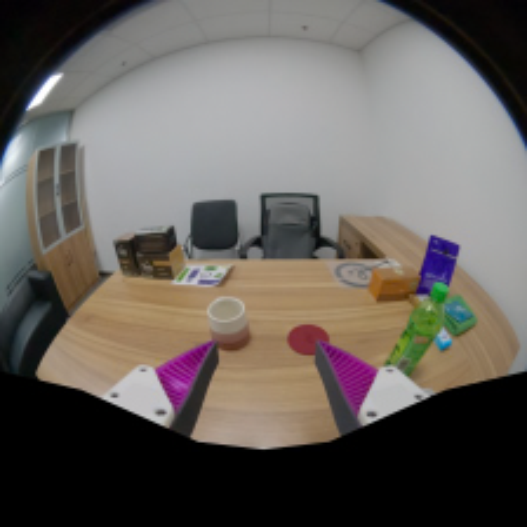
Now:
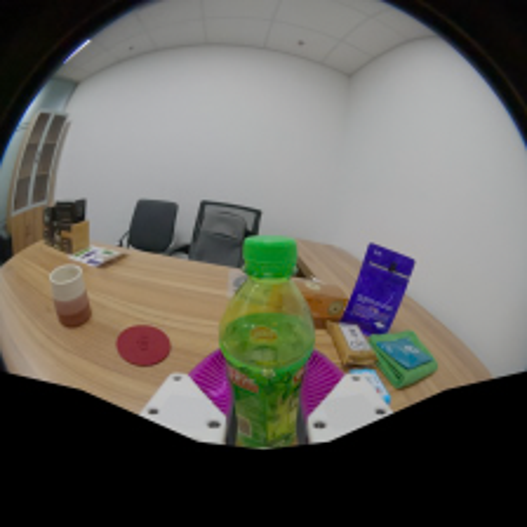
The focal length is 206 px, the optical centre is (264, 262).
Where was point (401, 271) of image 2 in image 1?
[451, 253]
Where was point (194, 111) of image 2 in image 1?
[223, 109]
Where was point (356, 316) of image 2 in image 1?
[425, 288]
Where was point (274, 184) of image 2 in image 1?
[320, 166]
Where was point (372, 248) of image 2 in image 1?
[432, 238]
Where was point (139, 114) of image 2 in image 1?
[165, 121]
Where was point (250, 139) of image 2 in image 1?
[288, 127]
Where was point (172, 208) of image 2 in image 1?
[231, 205]
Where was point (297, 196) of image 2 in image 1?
[343, 174]
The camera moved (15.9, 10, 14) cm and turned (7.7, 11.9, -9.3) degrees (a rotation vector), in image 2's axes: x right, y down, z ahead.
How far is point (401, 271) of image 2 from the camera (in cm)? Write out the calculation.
Same point in image 1: (451, 253)
Lens distortion: too large to triangulate
Depth ≈ 36.3 cm
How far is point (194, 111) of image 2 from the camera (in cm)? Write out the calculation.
Same point in image 1: (223, 109)
Lens distortion: too large to triangulate
Depth ≈ 129.2 cm
